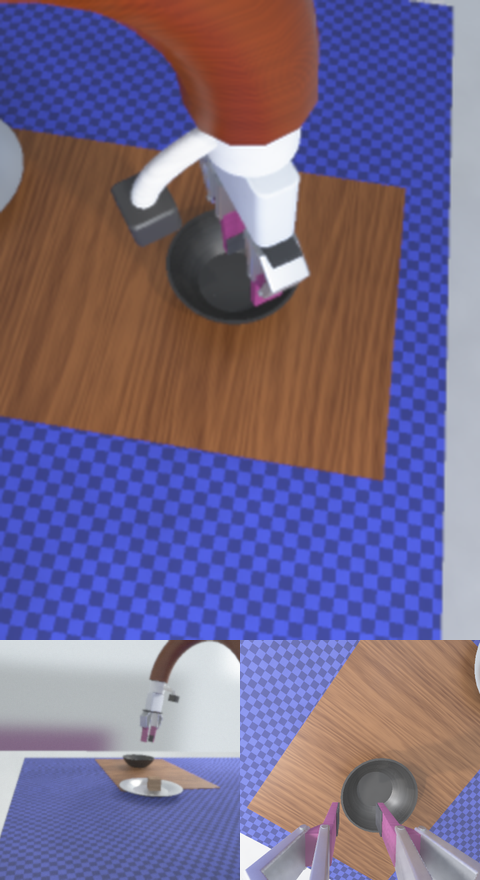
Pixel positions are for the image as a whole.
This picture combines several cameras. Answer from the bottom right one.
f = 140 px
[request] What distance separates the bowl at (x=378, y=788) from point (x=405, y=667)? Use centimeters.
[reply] 19.5
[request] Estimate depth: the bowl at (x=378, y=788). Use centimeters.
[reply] 24.6
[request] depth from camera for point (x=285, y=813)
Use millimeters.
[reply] 234
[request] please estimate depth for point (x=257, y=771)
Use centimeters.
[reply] 21.9
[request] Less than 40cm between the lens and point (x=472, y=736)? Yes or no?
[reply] yes
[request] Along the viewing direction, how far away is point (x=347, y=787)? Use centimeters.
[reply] 21.8
